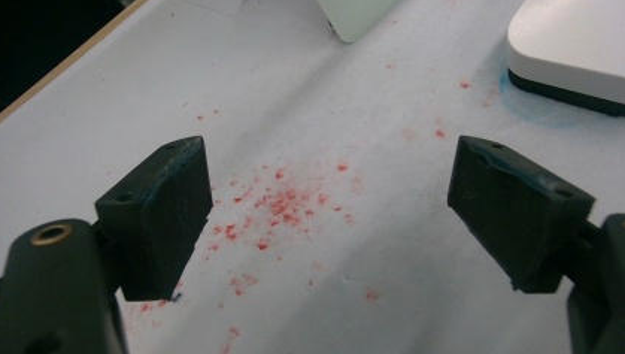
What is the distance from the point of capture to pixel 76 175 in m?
0.227

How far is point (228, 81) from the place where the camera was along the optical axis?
22.0 centimetres

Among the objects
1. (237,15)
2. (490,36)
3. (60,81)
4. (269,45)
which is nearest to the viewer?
(490,36)

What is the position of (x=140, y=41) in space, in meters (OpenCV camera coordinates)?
(-0.164, -0.129, 0.307)

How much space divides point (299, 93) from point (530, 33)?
11.3cm

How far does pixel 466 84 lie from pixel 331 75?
7.2 centimetres

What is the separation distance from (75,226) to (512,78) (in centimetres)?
16.2

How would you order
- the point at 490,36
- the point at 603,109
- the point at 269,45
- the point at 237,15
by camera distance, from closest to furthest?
the point at 603,109 → the point at 490,36 → the point at 269,45 → the point at 237,15

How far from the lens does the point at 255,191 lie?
16.3 cm

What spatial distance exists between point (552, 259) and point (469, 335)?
48 mm

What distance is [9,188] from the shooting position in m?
0.250

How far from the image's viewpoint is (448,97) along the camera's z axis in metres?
0.150

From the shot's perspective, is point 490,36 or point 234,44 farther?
point 234,44

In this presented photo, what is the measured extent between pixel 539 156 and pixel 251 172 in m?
0.128

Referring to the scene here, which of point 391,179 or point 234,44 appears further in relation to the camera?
point 234,44

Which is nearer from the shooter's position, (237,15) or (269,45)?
(269,45)

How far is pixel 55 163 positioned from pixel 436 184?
0.271 m

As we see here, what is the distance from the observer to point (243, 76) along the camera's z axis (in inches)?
8.53

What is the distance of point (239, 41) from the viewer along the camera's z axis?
9.56 inches

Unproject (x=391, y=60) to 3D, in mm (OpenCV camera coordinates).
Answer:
(43, -64, 176)

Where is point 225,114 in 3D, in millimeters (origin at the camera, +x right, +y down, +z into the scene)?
(-54, -39, 203)

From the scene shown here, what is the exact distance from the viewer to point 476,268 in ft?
0.366

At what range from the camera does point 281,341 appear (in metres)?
0.122
